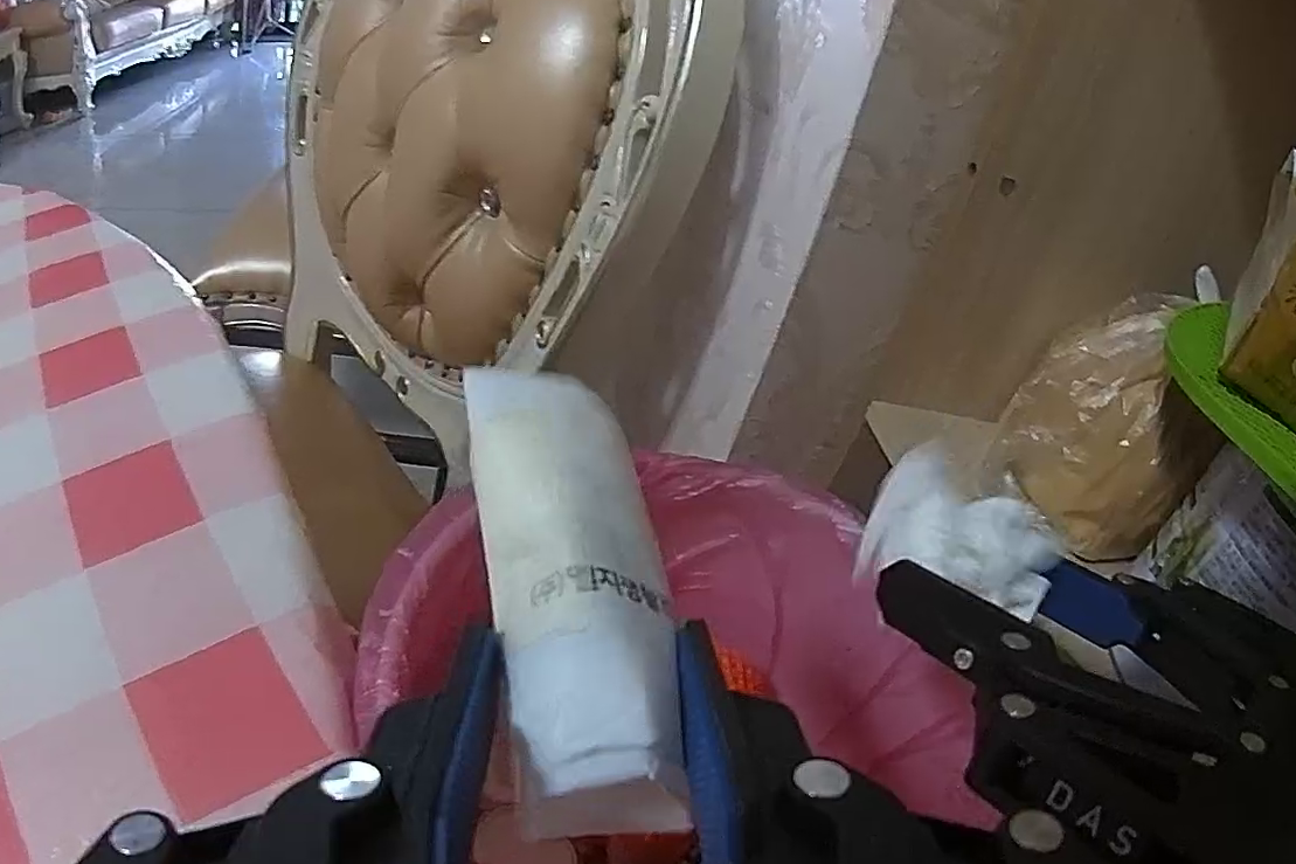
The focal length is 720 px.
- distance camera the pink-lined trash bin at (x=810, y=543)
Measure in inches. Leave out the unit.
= 12.6
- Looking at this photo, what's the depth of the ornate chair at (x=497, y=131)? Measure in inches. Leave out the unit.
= 17.4
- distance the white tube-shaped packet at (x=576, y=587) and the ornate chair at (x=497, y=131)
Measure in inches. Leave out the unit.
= 16.2
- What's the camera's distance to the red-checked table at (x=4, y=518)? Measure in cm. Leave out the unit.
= 23.3
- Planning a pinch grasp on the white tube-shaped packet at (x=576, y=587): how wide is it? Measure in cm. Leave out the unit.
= 3.1
